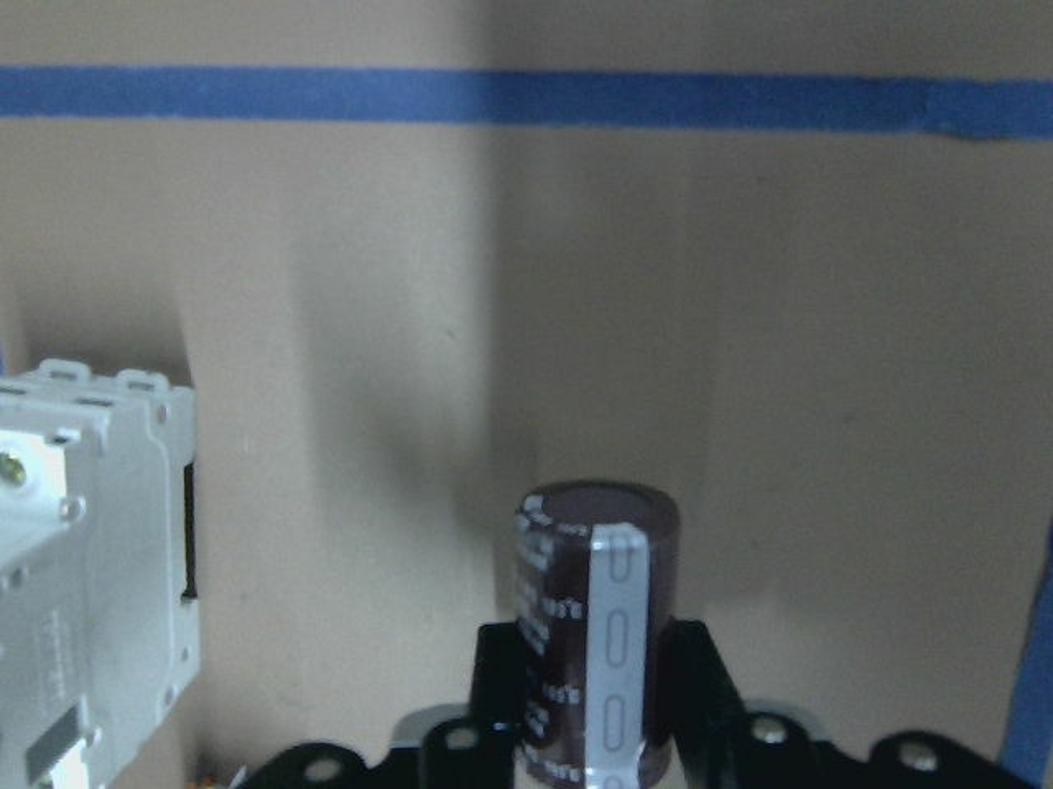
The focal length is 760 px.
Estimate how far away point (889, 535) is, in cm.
16.0
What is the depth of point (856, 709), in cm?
17.0
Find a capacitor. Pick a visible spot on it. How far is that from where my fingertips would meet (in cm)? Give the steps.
Where the fingertips would meet: at (589, 670), depth ≈ 16.0 cm
Capacitor: at (594, 541), depth ≈ 13.1 cm
Ahead = object depth - fingertip depth = 13.1 - 16.0 = -2.9 cm
Right of the fingertips ≈ -0.1 cm
Down from the fingertips ≈ -3.3 cm
Distance = √(ahead² + right² + down²) = √((-2.9)² + (-0.1)² + (-3.3)²) = 4.4 cm
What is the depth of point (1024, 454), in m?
0.153
